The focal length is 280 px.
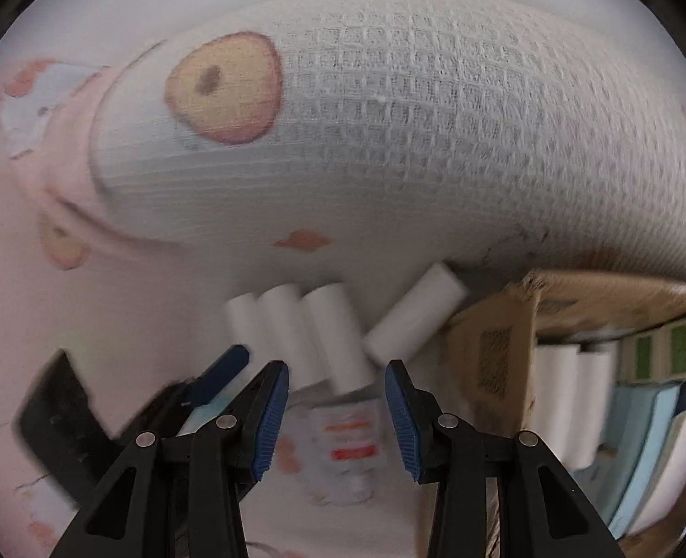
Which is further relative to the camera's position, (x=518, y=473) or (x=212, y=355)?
(x=212, y=355)

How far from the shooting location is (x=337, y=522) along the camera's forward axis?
0.229 meters

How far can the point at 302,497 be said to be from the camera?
238 mm

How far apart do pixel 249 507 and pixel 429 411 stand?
1.032ft

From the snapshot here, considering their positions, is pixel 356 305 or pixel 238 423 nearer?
pixel 238 423

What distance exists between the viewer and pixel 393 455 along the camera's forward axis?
0.234 meters

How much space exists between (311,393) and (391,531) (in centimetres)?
19.1

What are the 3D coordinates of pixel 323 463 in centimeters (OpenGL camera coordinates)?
(-1.9, -18.6, -24.2)

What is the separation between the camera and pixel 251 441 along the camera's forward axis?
67mm

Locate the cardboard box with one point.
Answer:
(493, 350)

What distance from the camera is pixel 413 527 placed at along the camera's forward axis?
0.211 meters

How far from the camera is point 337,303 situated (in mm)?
249

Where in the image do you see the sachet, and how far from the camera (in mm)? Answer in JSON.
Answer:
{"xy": [347, 447], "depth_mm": 241}

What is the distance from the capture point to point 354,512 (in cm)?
23.2

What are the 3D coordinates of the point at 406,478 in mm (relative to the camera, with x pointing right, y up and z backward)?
(68, -204, -232)

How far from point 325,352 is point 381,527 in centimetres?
21.8

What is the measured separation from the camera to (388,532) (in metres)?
0.213

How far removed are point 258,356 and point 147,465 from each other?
20.0cm

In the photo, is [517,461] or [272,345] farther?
[272,345]
